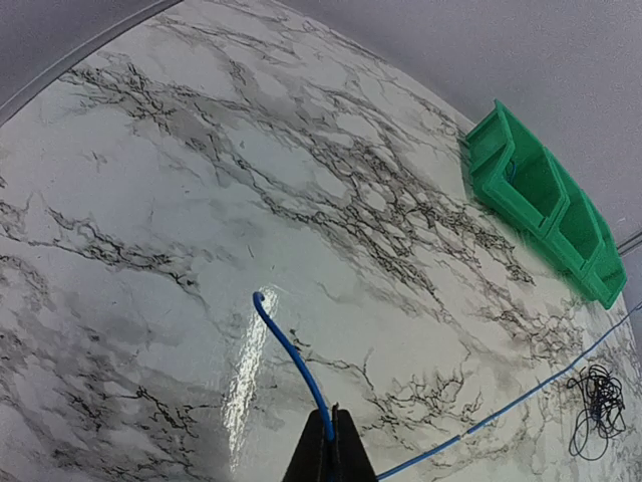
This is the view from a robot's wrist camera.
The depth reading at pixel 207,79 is 10.5 inches.
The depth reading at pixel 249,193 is 9.0 inches.
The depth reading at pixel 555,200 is 15.0 inches.
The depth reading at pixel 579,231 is 17.6 inches.
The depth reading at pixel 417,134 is 15.8 inches.
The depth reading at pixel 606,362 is 16.3 inches.
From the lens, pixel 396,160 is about 13.5 inches away.
